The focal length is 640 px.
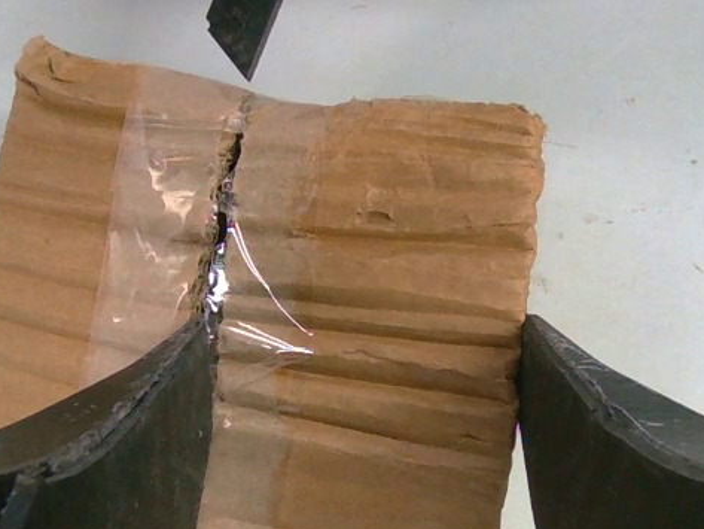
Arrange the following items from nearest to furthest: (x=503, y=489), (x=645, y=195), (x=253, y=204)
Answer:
(x=503, y=489), (x=253, y=204), (x=645, y=195)

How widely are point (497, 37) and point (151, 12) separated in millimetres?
228

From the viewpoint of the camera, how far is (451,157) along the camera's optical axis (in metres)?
0.141

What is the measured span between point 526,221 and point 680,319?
0.221 meters

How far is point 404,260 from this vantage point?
0.457ft

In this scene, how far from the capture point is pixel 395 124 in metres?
0.147

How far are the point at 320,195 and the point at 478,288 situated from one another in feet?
0.135

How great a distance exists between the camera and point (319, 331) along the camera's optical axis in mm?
142

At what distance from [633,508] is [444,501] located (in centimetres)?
5.8

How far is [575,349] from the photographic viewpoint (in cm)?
11.9

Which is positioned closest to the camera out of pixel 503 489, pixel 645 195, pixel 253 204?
pixel 503 489

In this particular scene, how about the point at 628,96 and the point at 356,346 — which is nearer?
the point at 356,346

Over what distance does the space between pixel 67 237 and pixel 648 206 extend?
0.276m

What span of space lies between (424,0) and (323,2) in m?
0.063

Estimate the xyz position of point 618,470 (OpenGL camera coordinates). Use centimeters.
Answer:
(3.5, -2.7, -8.2)

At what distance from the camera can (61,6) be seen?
0.444 m

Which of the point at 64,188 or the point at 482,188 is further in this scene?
the point at 64,188

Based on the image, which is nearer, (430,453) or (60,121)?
(430,453)

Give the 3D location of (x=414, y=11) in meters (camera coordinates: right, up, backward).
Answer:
(0.037, 0.148, -0.368)

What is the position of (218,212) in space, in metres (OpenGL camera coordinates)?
(-0.031, 0.012, -0.152)

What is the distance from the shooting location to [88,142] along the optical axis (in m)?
0.163

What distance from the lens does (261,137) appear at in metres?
0.154

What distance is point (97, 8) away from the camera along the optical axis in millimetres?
435
